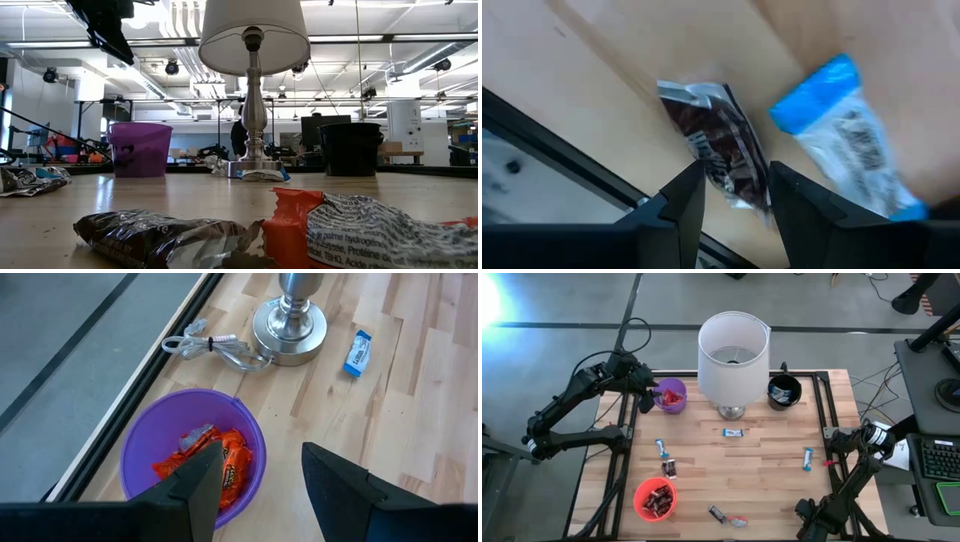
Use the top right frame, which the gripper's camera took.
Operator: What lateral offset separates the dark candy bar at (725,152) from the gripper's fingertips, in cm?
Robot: 0.8 centimeters to the left.
